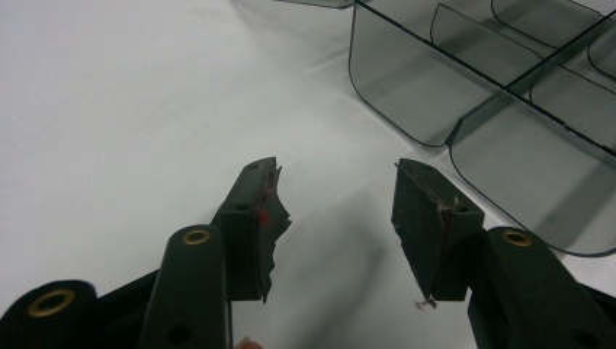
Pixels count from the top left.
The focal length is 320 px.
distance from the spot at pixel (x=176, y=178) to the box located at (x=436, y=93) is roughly 0.109 meters
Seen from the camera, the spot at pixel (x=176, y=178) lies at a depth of 0.132 meters.
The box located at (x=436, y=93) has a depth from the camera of 0.118 meters.
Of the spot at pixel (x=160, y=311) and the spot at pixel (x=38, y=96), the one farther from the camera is the spot at pixel (x=38, y=96).
